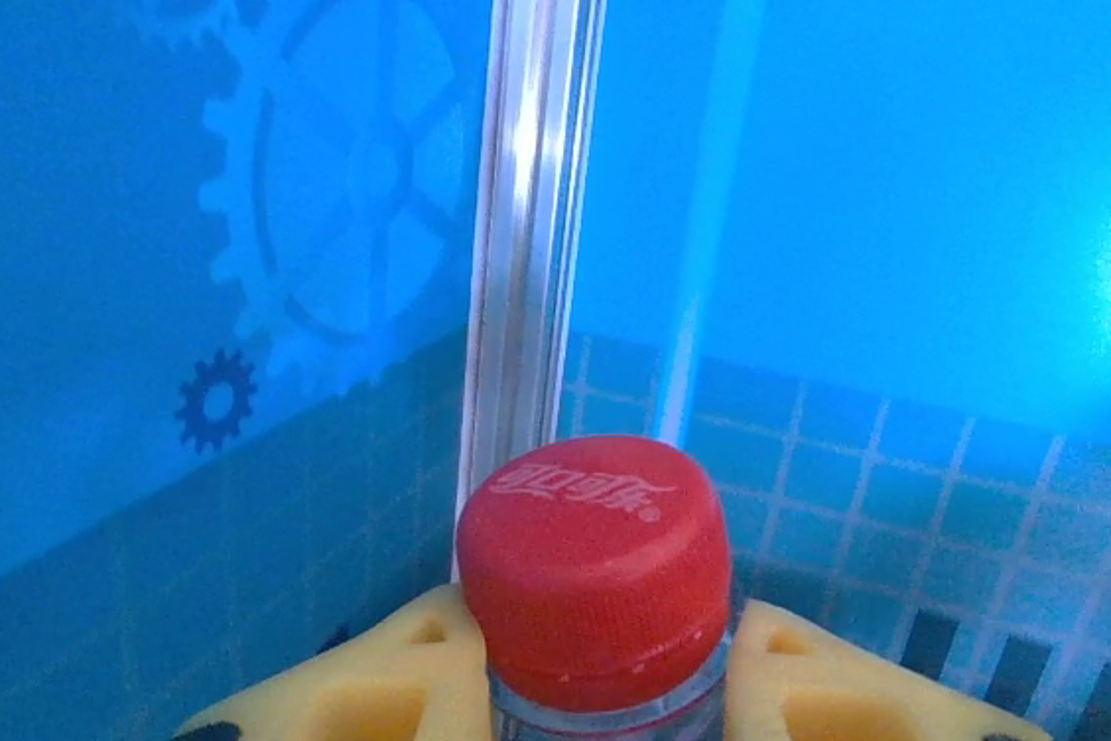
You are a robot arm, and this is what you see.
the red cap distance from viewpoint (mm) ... 75
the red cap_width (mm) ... 29
